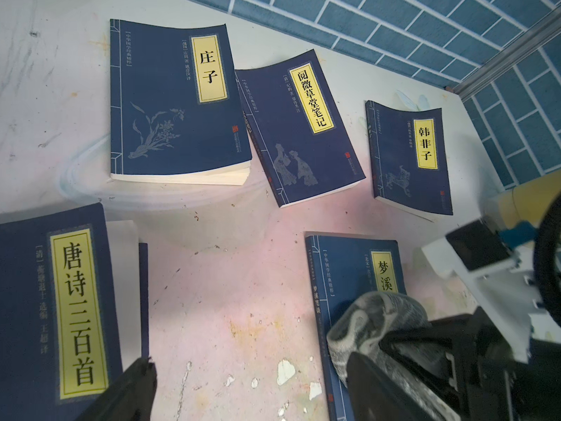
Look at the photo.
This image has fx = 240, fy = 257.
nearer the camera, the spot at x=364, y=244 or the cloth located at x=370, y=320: The cloth located at x=370, y=320
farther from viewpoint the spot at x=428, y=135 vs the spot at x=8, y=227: The spot at x=428, y=135
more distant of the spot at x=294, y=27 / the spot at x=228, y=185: The spot at x=294, y=27
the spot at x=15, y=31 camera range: 20.3 centimeters
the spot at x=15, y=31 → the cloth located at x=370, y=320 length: 43.0 centimeters
